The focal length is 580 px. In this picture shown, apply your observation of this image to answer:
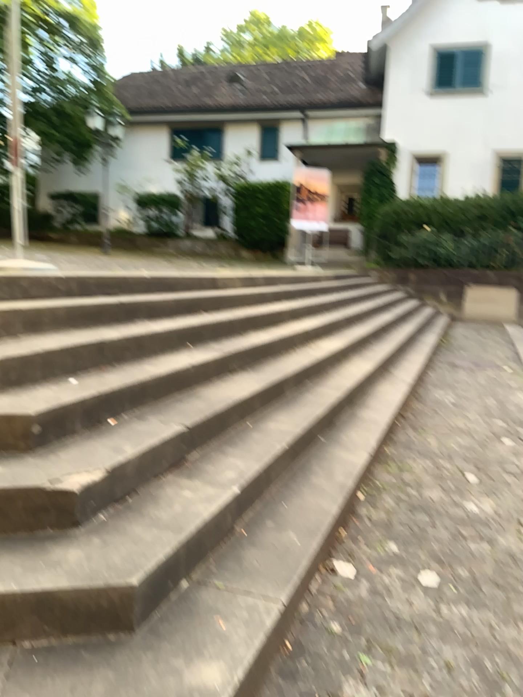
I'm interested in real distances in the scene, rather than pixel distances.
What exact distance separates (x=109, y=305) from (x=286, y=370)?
139 centimetres

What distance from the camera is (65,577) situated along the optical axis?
172 cm

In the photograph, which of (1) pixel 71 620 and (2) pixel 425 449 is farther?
(2) pixel 425 449

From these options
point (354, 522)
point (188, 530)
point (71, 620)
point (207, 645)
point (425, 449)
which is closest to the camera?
point (71, 620)

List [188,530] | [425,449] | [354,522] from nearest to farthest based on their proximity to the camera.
1. [188,530]
2. [354,522]
3. [425,449]

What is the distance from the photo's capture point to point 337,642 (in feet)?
6.35

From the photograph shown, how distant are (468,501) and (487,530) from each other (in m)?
0.41

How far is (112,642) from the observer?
5.26 feet

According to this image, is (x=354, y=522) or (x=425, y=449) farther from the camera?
(x=425, y=449)

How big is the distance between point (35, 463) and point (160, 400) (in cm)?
92

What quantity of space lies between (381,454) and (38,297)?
2379 millimetres

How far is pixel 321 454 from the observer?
3.21 m

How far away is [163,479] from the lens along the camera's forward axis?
2332 mm

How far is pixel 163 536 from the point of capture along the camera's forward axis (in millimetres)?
1985

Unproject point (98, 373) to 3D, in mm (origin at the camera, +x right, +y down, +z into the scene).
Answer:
(-806, 160, 2898)

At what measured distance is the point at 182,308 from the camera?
15.1ft

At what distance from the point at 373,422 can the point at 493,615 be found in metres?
2.05

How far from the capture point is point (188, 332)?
161 inches

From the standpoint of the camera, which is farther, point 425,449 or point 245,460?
point 425,449

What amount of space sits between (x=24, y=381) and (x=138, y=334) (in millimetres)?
1090

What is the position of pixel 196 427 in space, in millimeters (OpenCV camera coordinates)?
(-316, 427, 2873)

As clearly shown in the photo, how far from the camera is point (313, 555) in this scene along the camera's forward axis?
88.7 inches

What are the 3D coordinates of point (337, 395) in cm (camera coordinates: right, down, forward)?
(58, 40, 438)
